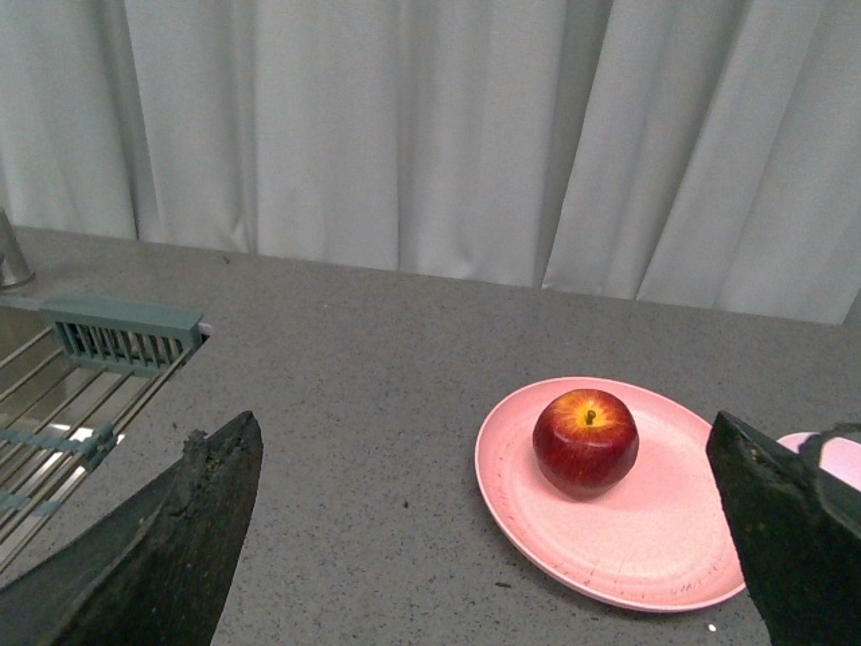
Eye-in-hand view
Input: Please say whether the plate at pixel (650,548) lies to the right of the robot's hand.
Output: yes
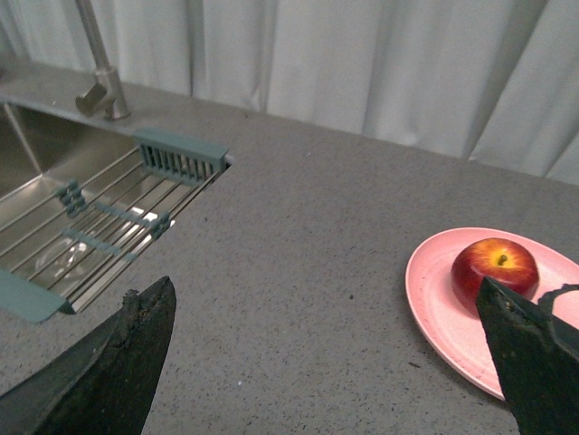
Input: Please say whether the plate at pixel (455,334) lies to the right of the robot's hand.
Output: yes
